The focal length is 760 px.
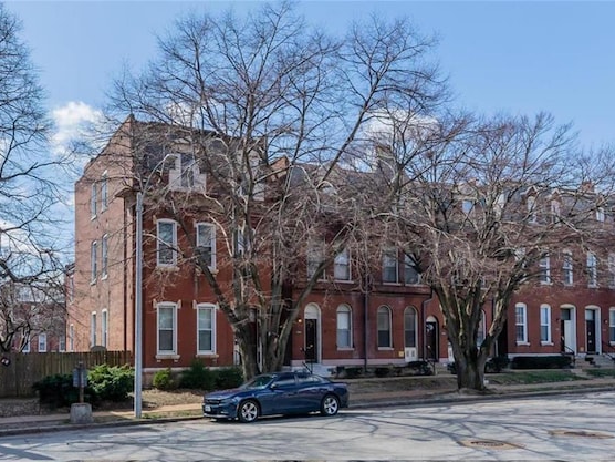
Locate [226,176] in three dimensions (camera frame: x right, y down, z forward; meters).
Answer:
(-2.73, -1.82, 25.42)

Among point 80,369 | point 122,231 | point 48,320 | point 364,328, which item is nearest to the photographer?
point 80,369

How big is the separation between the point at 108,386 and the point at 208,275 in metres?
4.91

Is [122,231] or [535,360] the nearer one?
[122,231]

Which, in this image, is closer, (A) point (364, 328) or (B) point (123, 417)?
(B) point (123, 417)

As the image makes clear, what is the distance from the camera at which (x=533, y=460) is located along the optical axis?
44.9 ft

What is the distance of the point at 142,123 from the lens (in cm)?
2456

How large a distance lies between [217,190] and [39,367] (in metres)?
10.3

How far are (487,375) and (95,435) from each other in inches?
960

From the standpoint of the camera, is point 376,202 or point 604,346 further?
point 604,346

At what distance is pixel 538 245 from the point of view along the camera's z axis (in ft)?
91.5

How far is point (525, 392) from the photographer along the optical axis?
3169 centimetres

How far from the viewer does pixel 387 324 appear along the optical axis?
39.6 meters

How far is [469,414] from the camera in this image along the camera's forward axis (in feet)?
73.6

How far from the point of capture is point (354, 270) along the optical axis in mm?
38406

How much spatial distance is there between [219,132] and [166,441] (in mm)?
10665

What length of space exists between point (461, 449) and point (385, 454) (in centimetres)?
178

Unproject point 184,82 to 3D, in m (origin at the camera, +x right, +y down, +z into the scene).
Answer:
(-3.94, -4.73, 24.19)

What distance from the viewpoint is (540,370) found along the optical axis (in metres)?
41.3

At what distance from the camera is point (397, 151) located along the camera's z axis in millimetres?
27000

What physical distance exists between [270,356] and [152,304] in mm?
8758

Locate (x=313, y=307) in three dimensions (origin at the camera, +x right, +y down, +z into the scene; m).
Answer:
(0.30, 3.77, 37.44)

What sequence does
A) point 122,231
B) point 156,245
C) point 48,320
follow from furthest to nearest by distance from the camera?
1. point 48,320
2. point 156,245
3. point 122,231
